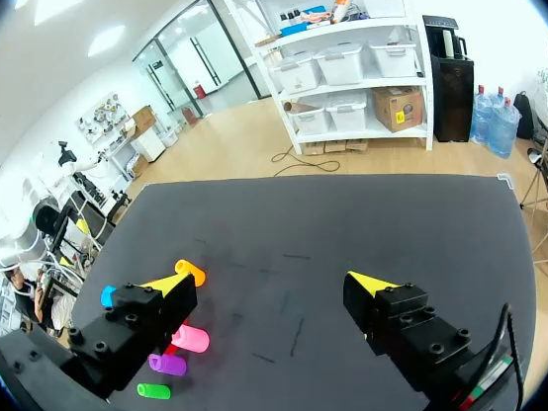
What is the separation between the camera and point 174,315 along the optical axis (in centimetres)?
8.5

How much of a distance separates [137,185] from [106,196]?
63.2 cm

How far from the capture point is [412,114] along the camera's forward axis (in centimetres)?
109.3

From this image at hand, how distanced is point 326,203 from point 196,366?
360 millimetres

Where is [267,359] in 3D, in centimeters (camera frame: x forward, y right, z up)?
(22.5, -1.0, -20.6)

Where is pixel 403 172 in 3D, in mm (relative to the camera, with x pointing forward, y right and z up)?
(1180, 849, 217)

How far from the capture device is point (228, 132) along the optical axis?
2736mm

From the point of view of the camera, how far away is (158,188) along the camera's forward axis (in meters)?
0.714

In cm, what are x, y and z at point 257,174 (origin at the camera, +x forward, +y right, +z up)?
(181.0, -14.2, 27.1)

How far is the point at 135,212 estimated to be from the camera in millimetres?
671

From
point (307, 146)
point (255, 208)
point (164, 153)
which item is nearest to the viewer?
point (255, 208)

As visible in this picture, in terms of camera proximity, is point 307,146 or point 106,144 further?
point 106,144

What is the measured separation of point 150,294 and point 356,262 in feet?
0.865

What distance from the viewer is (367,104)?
55.44 inches

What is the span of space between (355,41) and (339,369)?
5.838ft

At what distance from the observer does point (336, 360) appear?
19.4cm

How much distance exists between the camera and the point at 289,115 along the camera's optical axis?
1489 mm

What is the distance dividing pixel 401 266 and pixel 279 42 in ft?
4.507

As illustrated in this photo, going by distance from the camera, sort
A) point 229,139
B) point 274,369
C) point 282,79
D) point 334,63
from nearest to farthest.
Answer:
point 274,369
point 334,63
point 282,79
point 229,139

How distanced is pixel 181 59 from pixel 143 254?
12.847 feet

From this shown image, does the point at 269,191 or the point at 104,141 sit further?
the point at 104,141

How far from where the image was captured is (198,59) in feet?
9.300

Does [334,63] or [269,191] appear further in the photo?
[334,63]
